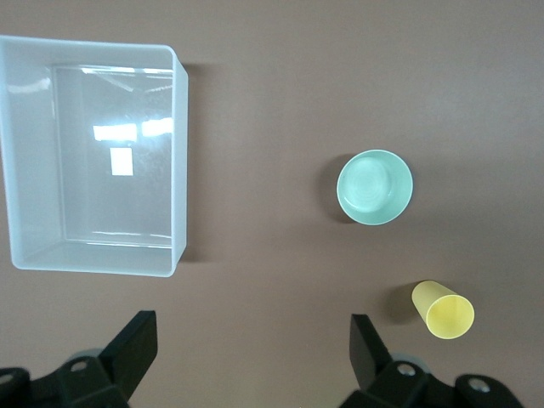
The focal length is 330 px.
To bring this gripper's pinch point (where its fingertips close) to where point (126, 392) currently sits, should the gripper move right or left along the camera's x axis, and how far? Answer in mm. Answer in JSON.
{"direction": "left", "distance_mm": 47}

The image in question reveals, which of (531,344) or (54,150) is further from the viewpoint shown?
(531,344)

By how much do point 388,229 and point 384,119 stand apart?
0.189 metres

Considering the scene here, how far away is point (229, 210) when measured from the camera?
1.872 feet

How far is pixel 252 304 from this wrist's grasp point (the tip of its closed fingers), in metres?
0.455

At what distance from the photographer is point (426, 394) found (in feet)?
0.319

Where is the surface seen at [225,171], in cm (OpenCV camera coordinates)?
(-8.3, -6.2, 55.8)

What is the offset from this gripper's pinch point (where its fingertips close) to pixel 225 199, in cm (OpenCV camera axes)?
(-7.4, -7.7, 40.3)

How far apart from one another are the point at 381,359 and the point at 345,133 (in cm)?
47.5

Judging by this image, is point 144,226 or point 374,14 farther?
point 144,226

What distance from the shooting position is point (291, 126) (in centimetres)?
54.5

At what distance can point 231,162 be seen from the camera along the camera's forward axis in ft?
1.823

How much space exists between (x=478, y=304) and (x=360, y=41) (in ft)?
1.682

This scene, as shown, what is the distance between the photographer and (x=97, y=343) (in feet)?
2.023

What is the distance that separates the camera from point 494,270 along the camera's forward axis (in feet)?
1.942

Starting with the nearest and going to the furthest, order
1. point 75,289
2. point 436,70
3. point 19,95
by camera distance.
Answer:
1. point 19,95
2. point 436,70
3. point 75,289

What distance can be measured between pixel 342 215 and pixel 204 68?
0.335m

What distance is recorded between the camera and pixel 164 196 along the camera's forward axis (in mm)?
565

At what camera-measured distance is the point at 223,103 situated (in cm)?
53.8

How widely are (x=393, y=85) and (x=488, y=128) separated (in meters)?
0.177

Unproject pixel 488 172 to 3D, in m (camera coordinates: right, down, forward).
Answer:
(0.366, -0.059, 0.559)

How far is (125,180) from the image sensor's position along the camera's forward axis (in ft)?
1.838

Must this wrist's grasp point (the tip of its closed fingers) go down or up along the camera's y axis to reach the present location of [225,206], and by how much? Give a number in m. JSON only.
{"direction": "up", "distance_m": 0.065}

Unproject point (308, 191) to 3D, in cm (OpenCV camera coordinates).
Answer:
(5.9, -2.7, 56.5)

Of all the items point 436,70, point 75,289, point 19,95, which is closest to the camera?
point 19,95

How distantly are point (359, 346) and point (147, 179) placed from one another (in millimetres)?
507

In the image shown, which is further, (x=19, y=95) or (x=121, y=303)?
(x=121, y=303)
